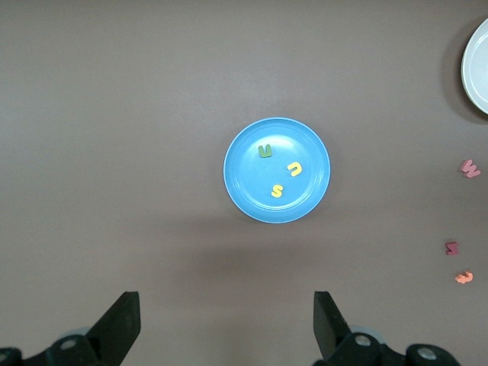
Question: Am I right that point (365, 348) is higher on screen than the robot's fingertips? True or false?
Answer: false

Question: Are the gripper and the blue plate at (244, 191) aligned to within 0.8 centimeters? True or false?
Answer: false

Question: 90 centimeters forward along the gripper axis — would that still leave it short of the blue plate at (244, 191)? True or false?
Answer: false

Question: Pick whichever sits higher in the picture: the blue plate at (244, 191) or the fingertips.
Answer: the blue plate at (244, 191)

